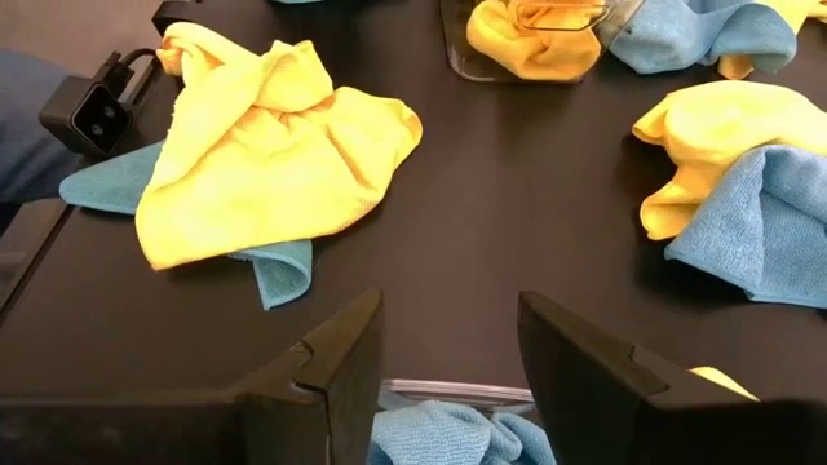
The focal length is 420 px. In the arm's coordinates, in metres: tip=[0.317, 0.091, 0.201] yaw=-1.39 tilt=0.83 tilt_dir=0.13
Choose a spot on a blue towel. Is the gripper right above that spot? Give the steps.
Blue towel: pixel (439, 437)
Going straight down, the gripper lands at: (414, 393)
Error right in the image ≈ 0.008 m
Error up in the image ≈ -0.028 m
Image right, in the arm's axes = (cos(yaw), sin(yaw)) = (cos(-1.39), sin(-1.39)) = (0.180, -0.984)
Image up, in the arm's axes = (-sin(yaw), cos(yaw)) = (0.984, 0.180)
Move = error right * image right + error up * image up = 0.008 * (0.180, -0.984) + (-0.028) * (0.984, 0.180) = (-0.026, -0.013) m
Target = tip + move = (0.317, 0.091) + (-0.026, -0.013) = (0.291, 0.078) m
Distance to move = sqrt((-0.026)^2 + (-0.013)^2) = 0.029 m
Lined up (within 0.02 m)? 0.029 >= 0.02, so no
